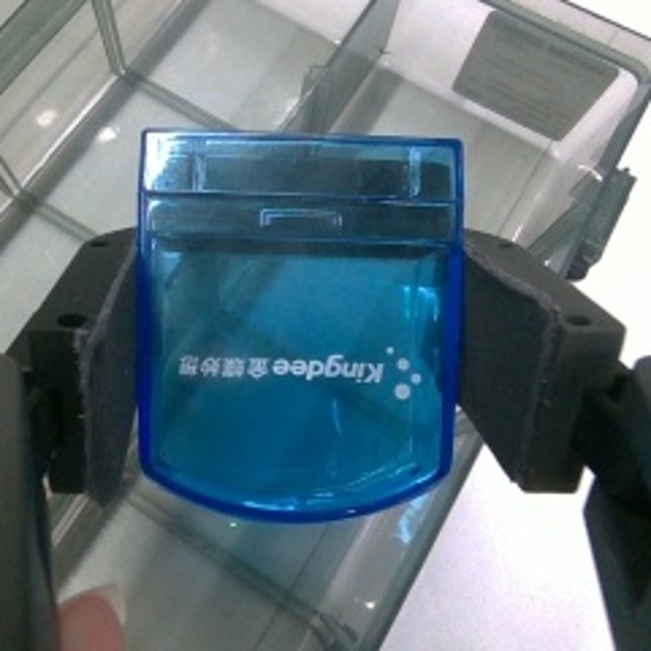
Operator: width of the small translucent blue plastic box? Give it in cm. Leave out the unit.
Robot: 5.2
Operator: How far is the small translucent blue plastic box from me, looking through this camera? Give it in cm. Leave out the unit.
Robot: 9.7
